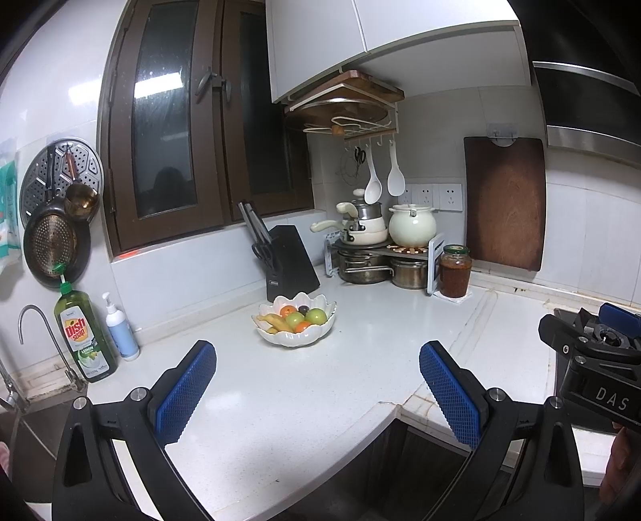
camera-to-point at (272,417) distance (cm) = 34.1
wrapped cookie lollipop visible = No
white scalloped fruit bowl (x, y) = (295,337)
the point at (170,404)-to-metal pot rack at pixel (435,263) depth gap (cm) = 60.1
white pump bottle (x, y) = (120,327)
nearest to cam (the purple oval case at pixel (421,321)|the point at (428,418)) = Not in frame
